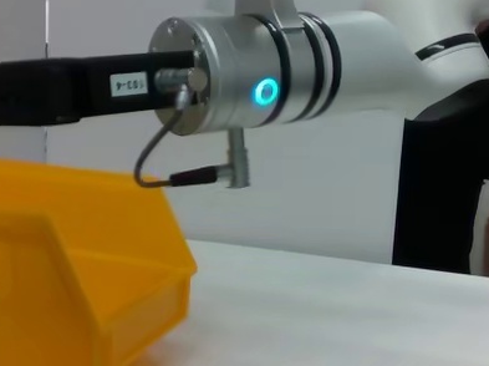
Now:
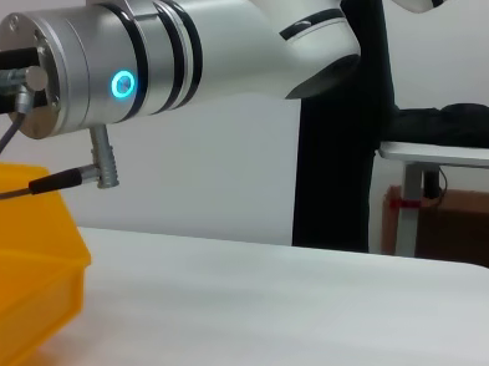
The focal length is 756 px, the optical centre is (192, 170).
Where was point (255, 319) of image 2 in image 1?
[357, 334]
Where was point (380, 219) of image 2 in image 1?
[482, 243]
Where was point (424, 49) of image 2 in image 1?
out of view
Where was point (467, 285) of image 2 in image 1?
out of view
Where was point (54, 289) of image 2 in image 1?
[163, 293]
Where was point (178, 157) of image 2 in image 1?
[278, 172]
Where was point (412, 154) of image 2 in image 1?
out of view
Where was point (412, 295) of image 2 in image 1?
out of view
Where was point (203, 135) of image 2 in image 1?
[304, 150]
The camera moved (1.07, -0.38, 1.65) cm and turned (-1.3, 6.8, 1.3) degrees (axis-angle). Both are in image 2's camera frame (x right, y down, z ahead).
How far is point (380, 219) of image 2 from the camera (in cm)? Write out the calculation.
In image 1: (482, 243)
Lens distortion: small
Corrected for the turn = (482, 243) rotated by (1.3, -6.8, -1.3) degrees = (384, 218)
Disparity in x = 384 - 380 = 4 px, too small to triangulate
Depth ≈ 260.6 cm
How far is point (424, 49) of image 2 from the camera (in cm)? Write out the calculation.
In image 1: out of view, so can't triangulate
Depth ≈ 251.0 cm
